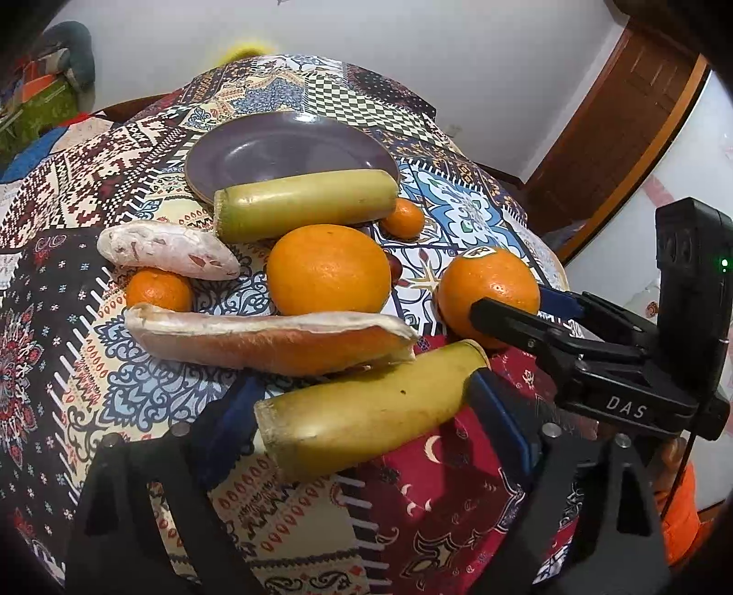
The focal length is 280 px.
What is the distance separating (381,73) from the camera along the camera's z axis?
112.1 centimetres

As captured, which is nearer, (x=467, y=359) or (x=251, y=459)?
(x=251, y=459)

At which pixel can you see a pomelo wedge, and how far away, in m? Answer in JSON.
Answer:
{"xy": [270, 339], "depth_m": 0.088}

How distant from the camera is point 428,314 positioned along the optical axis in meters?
0.172

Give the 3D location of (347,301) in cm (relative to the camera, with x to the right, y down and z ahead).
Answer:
(-0.9, 0.3, 12.4)

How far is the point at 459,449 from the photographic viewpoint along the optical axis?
11.5cm

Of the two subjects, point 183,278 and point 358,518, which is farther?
point 183,278

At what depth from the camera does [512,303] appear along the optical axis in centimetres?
14.1

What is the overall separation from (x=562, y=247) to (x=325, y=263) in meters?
1.382

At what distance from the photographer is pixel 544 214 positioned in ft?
5.697

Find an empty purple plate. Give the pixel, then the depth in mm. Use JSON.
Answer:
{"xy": [293, 151], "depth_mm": 247}

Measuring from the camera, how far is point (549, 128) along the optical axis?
1.543m

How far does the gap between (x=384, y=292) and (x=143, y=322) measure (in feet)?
0.356

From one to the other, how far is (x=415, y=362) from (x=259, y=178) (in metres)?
0.195

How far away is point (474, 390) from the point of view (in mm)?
98

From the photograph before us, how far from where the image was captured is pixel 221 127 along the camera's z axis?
0.222 m

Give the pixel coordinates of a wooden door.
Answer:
(609,119)

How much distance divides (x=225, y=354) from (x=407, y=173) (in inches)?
9.90

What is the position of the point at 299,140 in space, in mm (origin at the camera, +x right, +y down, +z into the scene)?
(-71, -161, 255)

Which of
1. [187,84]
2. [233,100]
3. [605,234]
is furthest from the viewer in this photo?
[605,234]
